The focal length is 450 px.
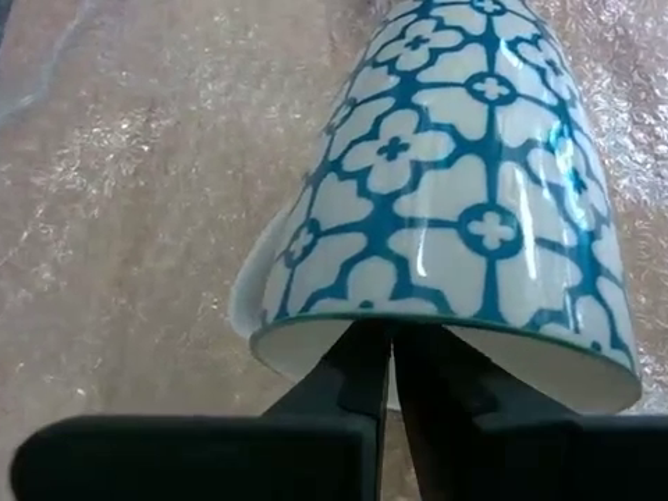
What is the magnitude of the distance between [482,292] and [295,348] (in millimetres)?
51

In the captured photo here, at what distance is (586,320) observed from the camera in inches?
2.95

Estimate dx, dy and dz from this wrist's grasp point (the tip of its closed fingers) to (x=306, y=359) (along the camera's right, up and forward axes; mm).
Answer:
(-24, -8, 5)

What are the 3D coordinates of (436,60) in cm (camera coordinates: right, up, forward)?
(2.3, 4.3, 10.1)

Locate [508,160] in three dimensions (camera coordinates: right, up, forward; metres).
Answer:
(0.033, 0.017, 0.084)

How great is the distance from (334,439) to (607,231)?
0.081 m

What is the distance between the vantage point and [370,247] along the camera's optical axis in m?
0.080

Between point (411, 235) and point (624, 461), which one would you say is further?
point (411, 235)

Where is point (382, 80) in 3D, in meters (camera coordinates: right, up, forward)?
(0.011, 0.040, 0.105)

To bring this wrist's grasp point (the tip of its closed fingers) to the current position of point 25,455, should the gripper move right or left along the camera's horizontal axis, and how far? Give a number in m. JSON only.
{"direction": "left", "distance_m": 0.041}

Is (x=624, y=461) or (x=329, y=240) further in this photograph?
(x=329, y=240)

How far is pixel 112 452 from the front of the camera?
3.6 cm

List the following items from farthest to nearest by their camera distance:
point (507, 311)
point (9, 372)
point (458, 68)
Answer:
point (9, 372)
point (458, 68)
point (507, 311)

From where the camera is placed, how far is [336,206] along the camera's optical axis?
3.58 inches

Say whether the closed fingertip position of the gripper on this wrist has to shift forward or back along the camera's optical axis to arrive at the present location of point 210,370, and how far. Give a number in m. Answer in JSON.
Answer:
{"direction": "forward", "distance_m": 0.035}

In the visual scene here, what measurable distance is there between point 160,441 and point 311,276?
5.3 centimetres

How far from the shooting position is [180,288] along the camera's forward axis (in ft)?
0.499

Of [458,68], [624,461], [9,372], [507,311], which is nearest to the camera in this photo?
[624,461]

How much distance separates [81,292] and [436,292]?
0.421ft

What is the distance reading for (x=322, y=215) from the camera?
9.3cm

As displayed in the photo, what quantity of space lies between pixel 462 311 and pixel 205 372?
0.098 meters

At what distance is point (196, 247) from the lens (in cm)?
15.6

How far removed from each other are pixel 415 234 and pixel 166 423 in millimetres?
53

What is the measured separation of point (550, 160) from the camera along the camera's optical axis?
0.286 ft

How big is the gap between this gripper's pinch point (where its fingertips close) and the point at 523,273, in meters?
0.040

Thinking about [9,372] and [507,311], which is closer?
[507,311]

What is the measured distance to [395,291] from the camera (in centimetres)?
7.5
